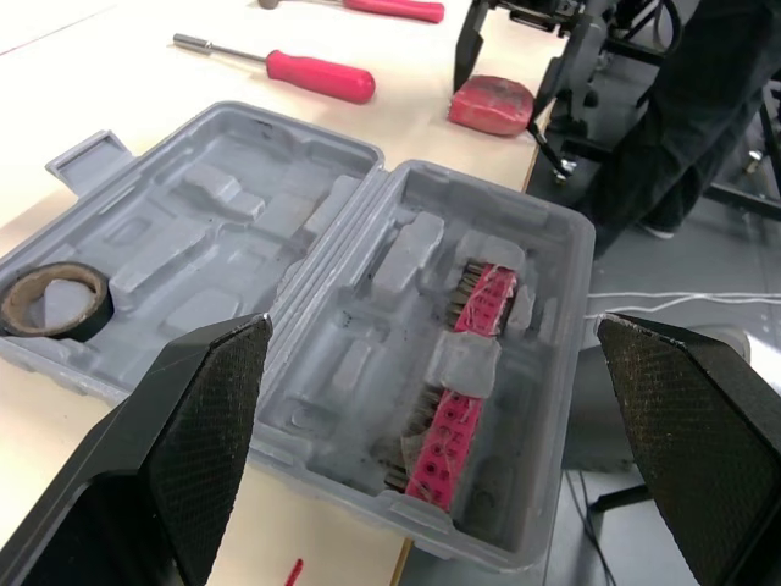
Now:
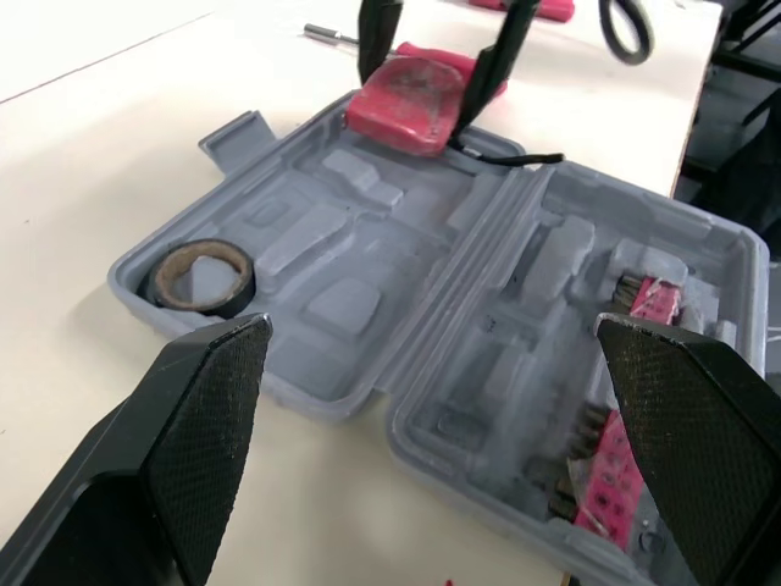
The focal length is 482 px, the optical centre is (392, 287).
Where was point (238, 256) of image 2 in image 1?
[93, 277]
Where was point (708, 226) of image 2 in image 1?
[545, 213]
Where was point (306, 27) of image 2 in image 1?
[175, 37]
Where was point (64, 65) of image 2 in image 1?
out of view
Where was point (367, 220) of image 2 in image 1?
[231, 230]
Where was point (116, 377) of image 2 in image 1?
out of view
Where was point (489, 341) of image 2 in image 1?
[343, 336]
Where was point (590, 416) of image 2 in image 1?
[428, 396]
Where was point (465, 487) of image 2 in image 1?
[303, 473]
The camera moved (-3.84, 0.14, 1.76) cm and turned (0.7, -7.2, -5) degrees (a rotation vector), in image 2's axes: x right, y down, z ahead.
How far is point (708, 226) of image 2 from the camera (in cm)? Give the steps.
Match in image 1: (545, 213)
Lens distortion: small
With the camera's turn undone = (545, 213) rotated by (-0.7, 7.2, 5) degrees = (620, 232)
Shift in x = 620 - 708 = -88 px
Pixels from centre = 620 - 392 = 228 px
Depth = (focal length · move right - pixels from centre · move ahead) / shift = (482 · (-3.84) - 228 · 1.76) / (-88) = (-1850.88 - 401.28) / (-88) = -2252.16 / (-88) = 25.6 cm
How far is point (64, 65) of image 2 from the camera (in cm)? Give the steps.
Match in image 1: out of view, so can't triangulate
Depth ≈ 33.2 cm
